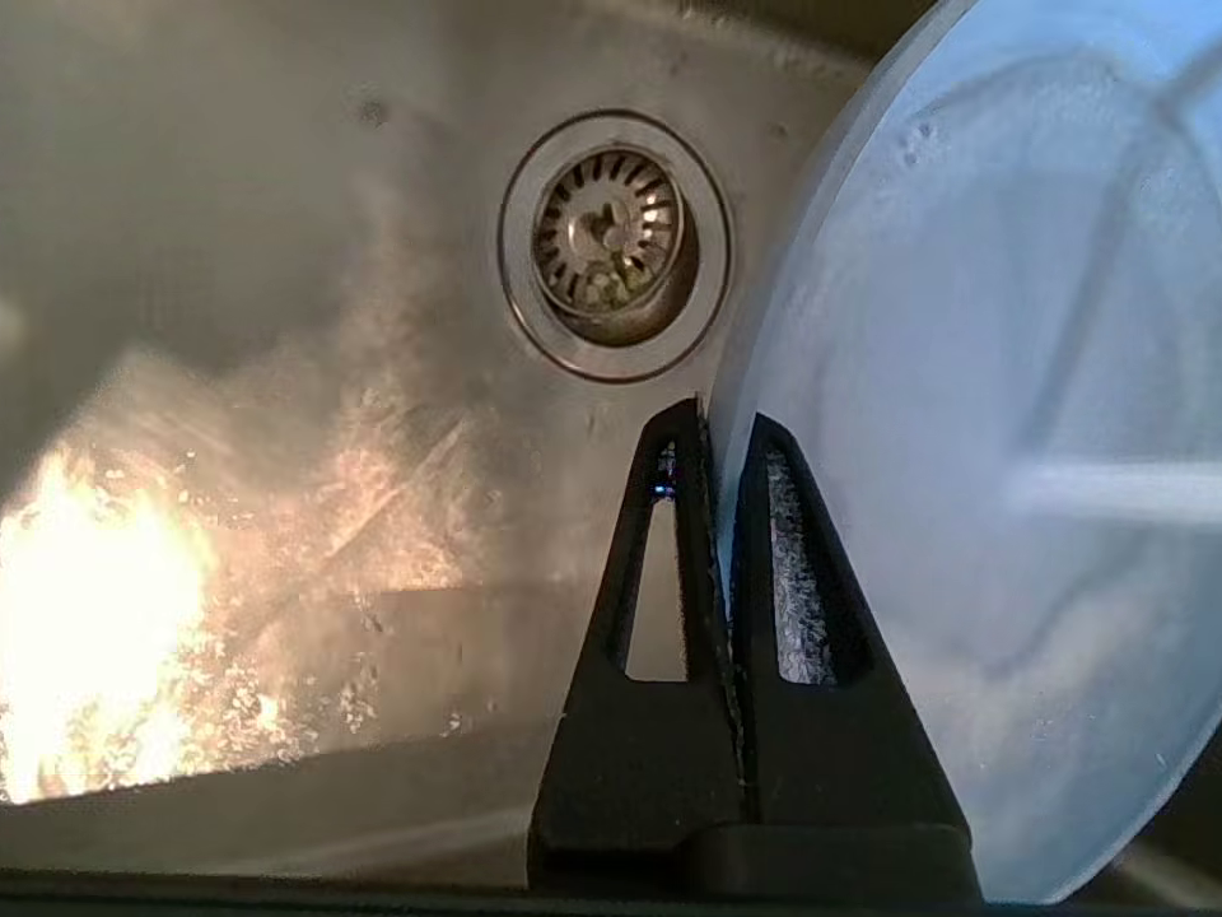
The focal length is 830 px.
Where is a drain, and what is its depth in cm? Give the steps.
Location: (610, 212)
Opposite edges: (614, 112), (614, 380)
Span in the image = 380 − 112 = 268 px
Real span ≈ 11.8 cm
Depth = focal length × real span ÷ span in the image = 830 × 11.8 ÷ 268 = 36.5 cm
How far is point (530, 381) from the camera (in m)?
0.363
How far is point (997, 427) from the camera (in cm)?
17.5
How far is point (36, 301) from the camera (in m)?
0.268
